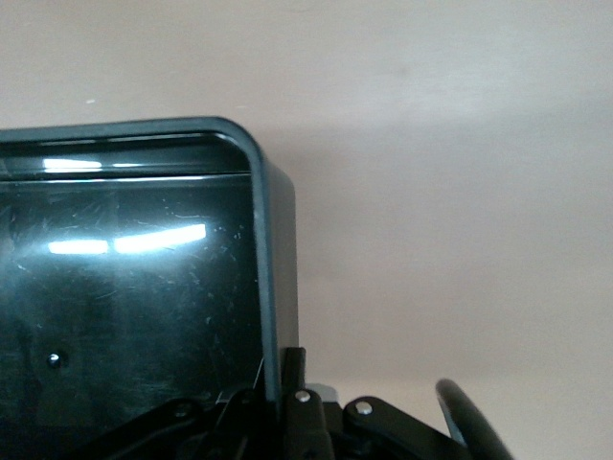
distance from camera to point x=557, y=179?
33.6 cm.
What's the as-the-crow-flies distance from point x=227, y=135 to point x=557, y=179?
33.9 cm.
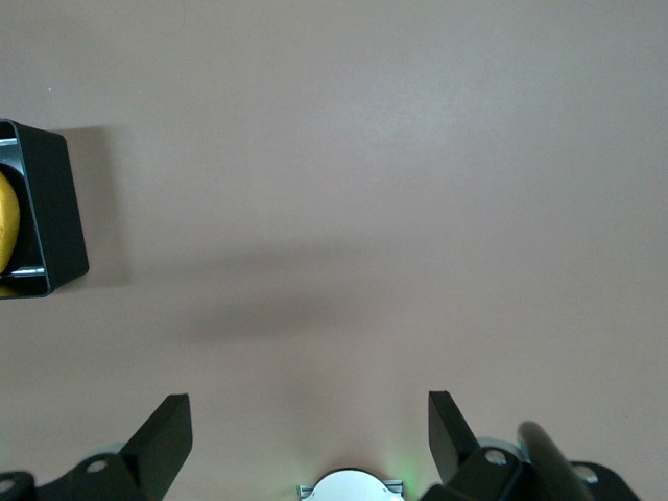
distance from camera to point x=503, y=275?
61.9 cm.
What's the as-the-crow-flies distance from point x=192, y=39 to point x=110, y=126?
18.2 cm.
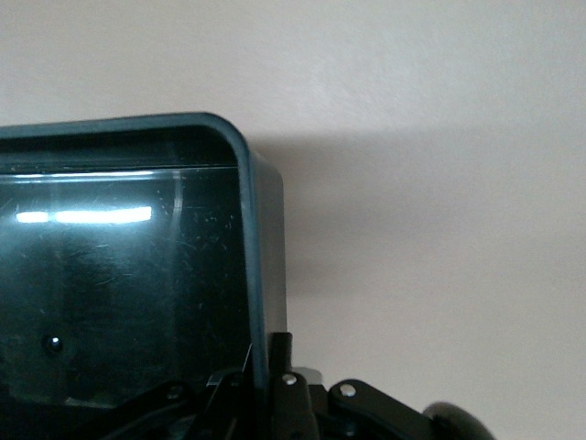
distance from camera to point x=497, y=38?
23.0 cm.
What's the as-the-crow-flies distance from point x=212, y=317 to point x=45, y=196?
13.0 cm.
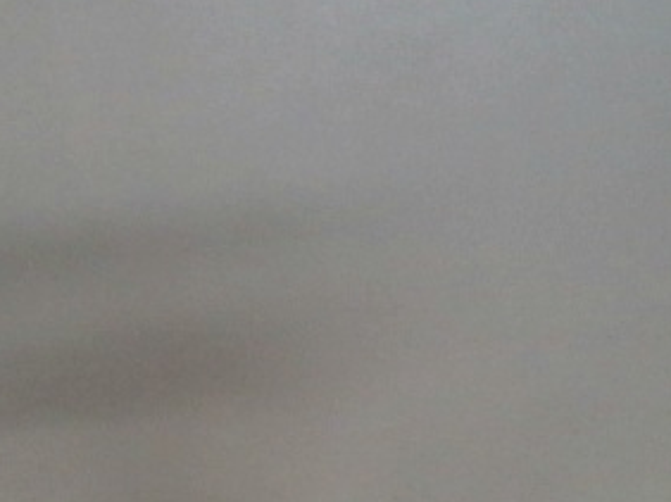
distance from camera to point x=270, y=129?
62.2 cm.
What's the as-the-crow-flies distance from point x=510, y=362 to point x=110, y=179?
30.7 cm.
